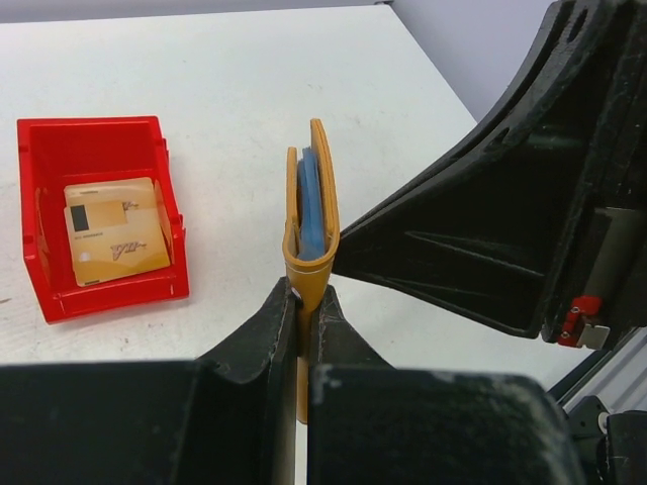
Let me know whether the spot at 517,86 is farther from the camera than 200 mm. True or false?

false

What's the distance to the spot at 537,300 from the camera position, in millimeters? Roughly is fine.

around 126 mm

Estimate the distance between the camera and the spot at 391,74. (Unit: millimeters) Roughly is fine.

around 673 mm

For this photo, is the spot at 74,155 or the spot at 632,375 closer to the camera?

the spot at 74,155

What's the camera depth reading for the spot at 578,435, in millimeters? Roughly is fine.

around 449 mm

Give me the range from the camera to the spot at 210,280. (Unit: millimeters) Roughly is fine.

around 424 mm

